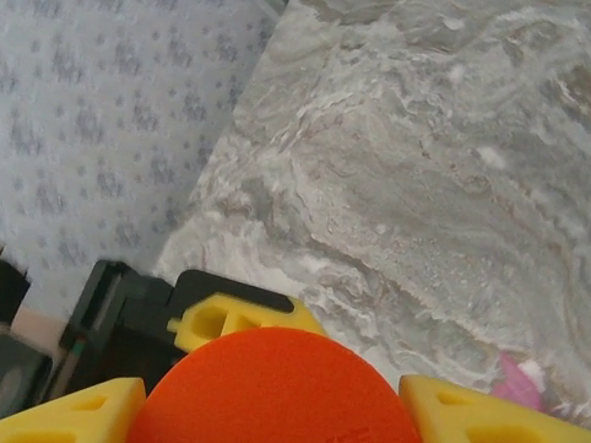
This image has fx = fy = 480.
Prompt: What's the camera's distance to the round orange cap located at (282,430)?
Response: about 78 millimetres

